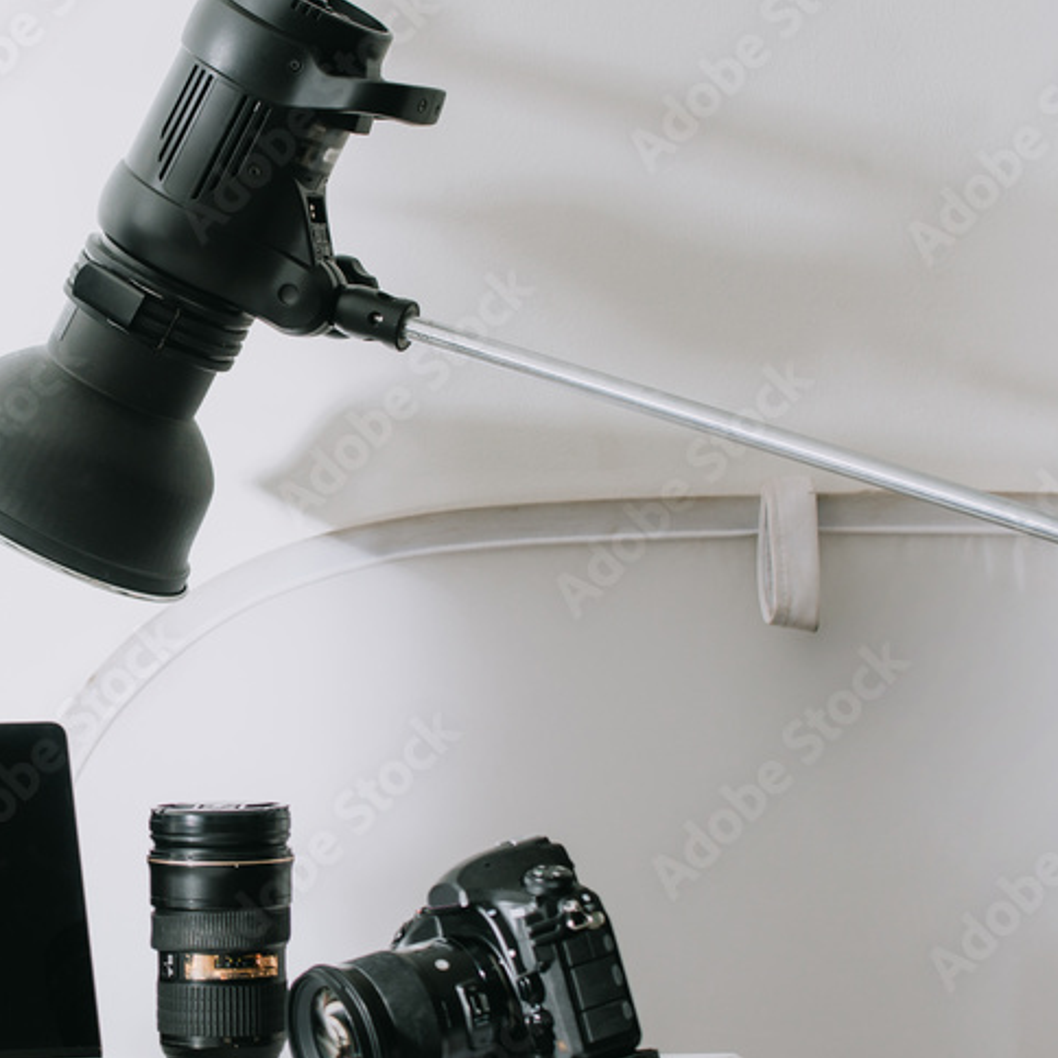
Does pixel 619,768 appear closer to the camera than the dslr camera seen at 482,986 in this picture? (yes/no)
no
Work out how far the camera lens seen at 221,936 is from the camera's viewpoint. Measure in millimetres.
about 1470 mm
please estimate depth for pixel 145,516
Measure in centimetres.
about 147.0 cm
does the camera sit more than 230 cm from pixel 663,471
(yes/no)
no
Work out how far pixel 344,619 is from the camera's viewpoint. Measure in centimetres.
about 171.3 cm
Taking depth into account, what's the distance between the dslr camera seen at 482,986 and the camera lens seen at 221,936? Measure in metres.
about 0.160 m
